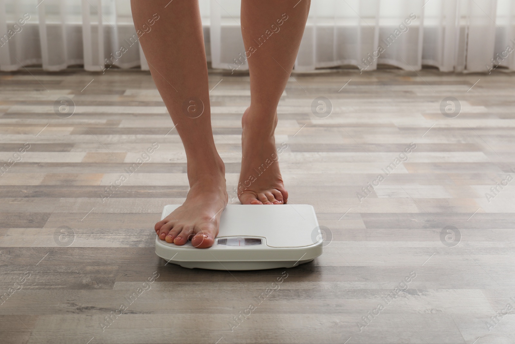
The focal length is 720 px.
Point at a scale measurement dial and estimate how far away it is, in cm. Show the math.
Position in the image: (239, 241)
Edges: (216, 241), (262, 241)
Apparent size = 262 - 216 = 46 px
Real size ≈ 7.4 cm
Depth = focal length × real size / apparent size = 720 × 7.4 / 46 = 115.8 cm
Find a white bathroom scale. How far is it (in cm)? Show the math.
Position in the image: (253, 240)
Edges: (155, 252), (319, 230)
Apparent size = √((319 - 155)² + (252 - 230)²) = 165 px
Real size ≈ 26.7 cm
Depth = focal length × real size / apparent size = 720 × 26.7 / 165 = 116.5 cm
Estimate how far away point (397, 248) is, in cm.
122.2
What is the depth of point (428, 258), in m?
1.19
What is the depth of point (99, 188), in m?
1.44
